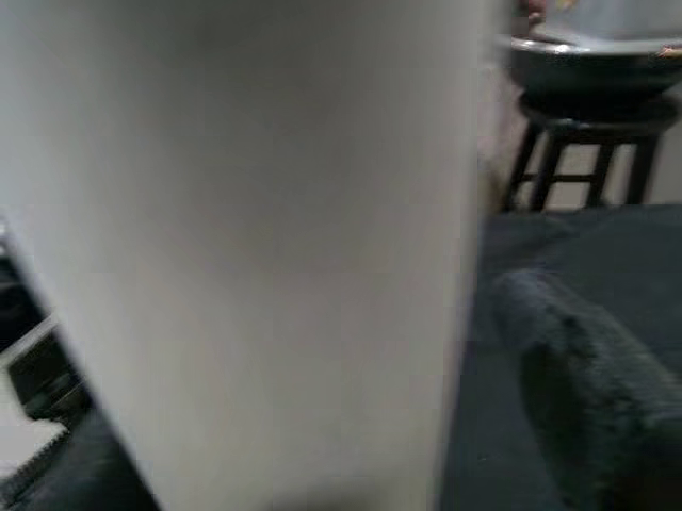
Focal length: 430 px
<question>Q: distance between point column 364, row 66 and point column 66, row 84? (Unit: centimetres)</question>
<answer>Around 2.4 centimetres</answer>
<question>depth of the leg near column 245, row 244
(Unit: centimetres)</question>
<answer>Around 4.1 centimetres</answer>
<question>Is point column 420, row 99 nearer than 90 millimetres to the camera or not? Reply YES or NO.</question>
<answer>YES</answer>
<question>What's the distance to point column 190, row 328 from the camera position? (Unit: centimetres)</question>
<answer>Around 4.4 centimetres</answer>
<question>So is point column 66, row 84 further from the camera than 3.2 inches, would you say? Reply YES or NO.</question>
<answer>NO</answer>
